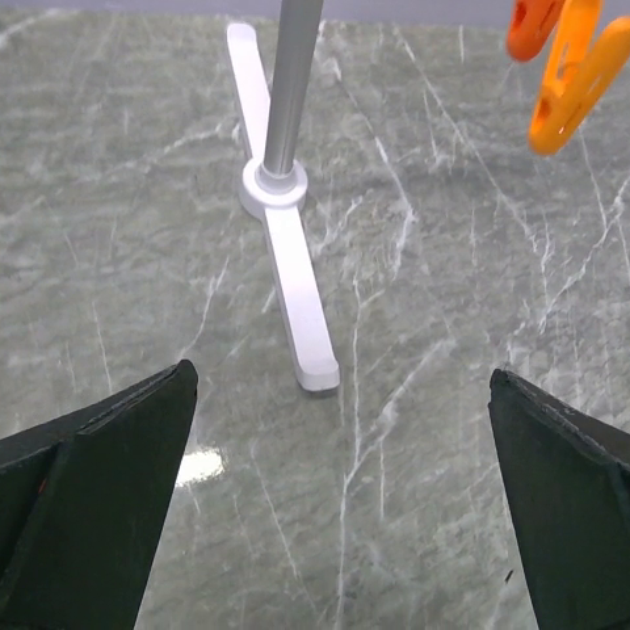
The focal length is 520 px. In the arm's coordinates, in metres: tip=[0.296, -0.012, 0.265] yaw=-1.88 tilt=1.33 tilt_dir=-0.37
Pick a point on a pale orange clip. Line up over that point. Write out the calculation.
Pale orange clip: pixel (580, 72)
Where the gripper would land: (268, 487)
Error right in the image ≈ 0.073 m
Error up in the image ≈ 0.106 m
Image right, in the arm's axes = (cos(yaw), sin(yaw)) = (cos(-1.88), sin(-1.88)) = (-0.304, -0.953)
Image up, in the arm's axes = (-sin(yaw), cos(yaw)) = (0.953, -0.304)
Move = error right · image right + error up · image up = 0.073 · (-0.304, -0.953) + 0.106 · (0.953, -0.304) = (0.079, -0.102) m
Target = tip + move = (0.296, -0.012) + (0.079, -0.102) = (0.375, -0.114) m
Length of the move = √(0.079² + (-0.102)²) = 0.129 m
Lined up before moving (within 0.02 m)? 0.129 ≥ 0.02, so no
